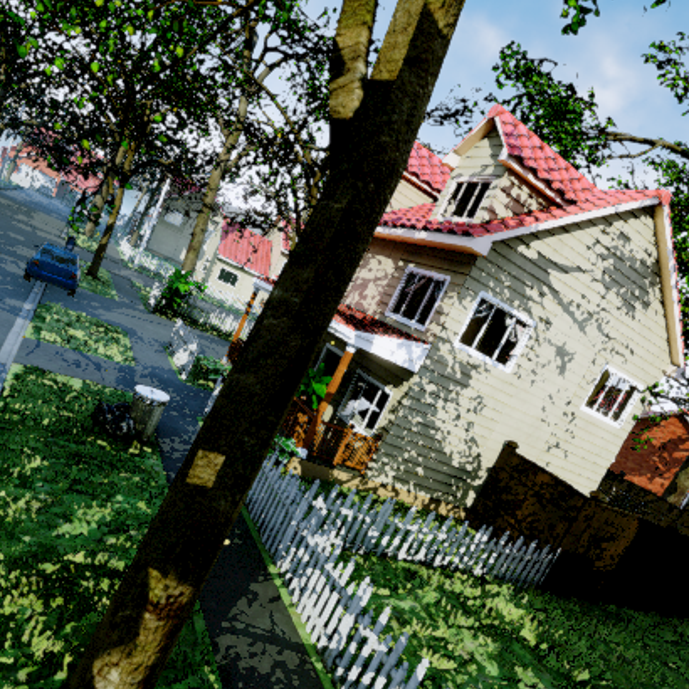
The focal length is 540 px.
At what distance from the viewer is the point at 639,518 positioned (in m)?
12.3

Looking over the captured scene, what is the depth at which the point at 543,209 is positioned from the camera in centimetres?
1333

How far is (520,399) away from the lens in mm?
14028

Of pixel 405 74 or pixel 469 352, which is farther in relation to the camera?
pixel 469 352

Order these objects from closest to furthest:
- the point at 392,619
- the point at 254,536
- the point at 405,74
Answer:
1. the point at 405,74
2. the point at 392,619
3. the point at 254,536

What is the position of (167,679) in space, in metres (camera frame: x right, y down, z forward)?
(-1.71, 3.23, 4.78)

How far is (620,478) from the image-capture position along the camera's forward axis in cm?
2450

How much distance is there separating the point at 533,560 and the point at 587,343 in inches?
240

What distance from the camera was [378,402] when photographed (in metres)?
24.4

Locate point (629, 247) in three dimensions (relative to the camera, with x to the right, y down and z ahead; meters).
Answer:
(7.17, -2.34, 14.16)

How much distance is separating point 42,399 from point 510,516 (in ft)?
35.5

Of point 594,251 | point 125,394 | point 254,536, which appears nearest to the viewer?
point 254,536

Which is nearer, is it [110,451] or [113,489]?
[113,489]

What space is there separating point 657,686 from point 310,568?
25.0ft

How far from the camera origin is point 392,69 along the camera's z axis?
360 cm

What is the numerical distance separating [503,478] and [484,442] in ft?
3.38

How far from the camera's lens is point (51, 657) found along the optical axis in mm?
4495

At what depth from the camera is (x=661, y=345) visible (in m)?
15.7

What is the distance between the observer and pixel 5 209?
39414 millimetres

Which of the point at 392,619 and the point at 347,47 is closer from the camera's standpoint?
the point at 347,47

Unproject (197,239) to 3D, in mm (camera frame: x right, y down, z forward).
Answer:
(-12339, -8494, 45911)

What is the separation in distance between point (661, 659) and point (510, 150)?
37.2 ft

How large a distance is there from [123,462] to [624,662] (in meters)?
9.74
